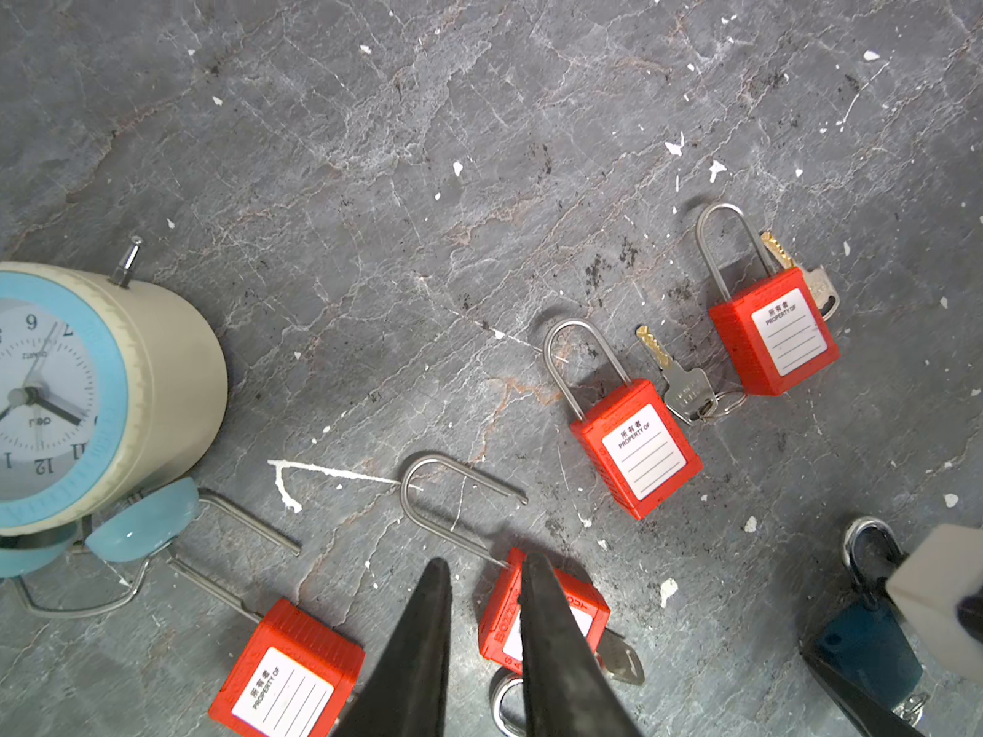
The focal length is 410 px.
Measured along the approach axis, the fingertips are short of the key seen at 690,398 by 10.9 centimetres.
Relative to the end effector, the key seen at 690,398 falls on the right.
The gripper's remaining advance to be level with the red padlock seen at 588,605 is 5.0 centimetres.
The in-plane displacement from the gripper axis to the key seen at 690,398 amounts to 10.2 centimetres right and 2.3 centimetres down.
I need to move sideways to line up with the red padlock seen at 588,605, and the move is 4.4 centimetres right.
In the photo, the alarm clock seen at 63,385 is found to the left of the gripper.
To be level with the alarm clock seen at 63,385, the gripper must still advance 5.7 centimetres.
